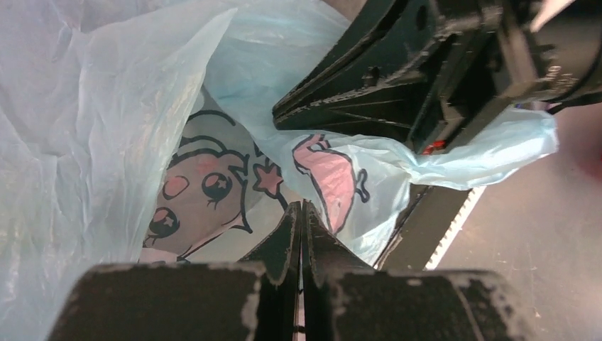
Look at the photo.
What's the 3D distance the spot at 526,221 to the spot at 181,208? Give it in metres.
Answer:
about 0.416 metres
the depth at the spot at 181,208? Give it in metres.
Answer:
about 0.240 metres
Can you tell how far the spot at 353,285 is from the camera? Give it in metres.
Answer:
about 0.032 metres
